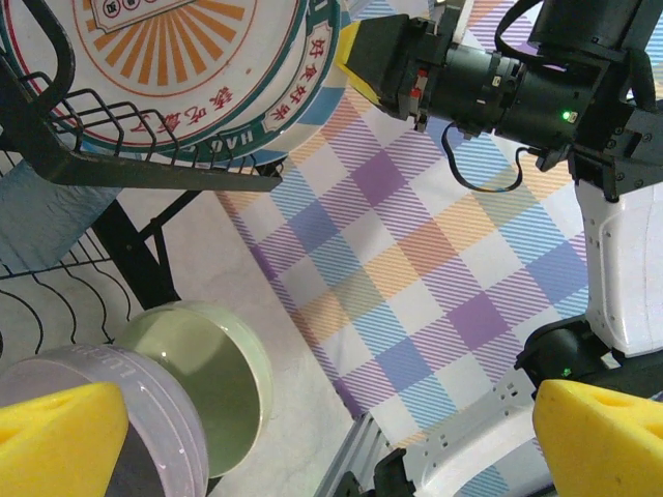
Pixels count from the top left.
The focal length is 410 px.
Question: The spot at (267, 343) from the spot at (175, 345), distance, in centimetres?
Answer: 30.9 centimetres

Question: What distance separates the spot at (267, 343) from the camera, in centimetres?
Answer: 69.4 centimetres

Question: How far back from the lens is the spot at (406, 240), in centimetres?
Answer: 83.8 centimetres

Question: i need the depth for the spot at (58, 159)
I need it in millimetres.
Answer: 157 millimetres

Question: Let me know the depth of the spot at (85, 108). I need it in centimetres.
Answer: 24.5 centimetres

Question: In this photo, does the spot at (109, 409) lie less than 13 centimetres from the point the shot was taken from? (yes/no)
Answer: yes

